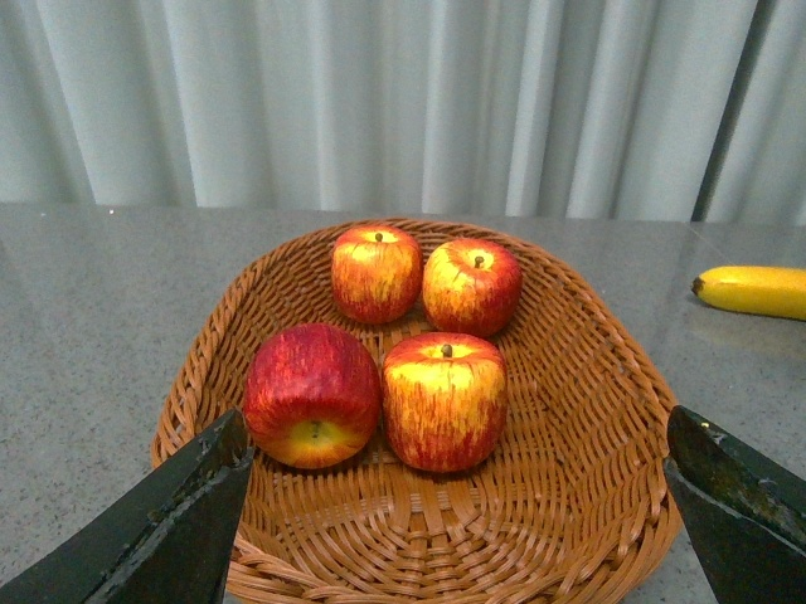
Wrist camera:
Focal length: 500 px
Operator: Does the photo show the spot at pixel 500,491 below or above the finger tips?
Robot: Below
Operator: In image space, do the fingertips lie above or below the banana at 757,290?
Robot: Below
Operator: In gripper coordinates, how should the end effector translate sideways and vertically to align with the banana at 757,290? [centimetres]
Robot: 29.8 centimetres right, 13.1 centimetres down
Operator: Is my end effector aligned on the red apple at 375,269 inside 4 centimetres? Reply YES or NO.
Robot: NO
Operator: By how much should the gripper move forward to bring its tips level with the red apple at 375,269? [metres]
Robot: About 0.245 metres
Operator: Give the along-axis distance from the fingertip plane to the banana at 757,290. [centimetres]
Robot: About 30.2 centimetres
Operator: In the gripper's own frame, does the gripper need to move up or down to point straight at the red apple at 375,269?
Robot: Down
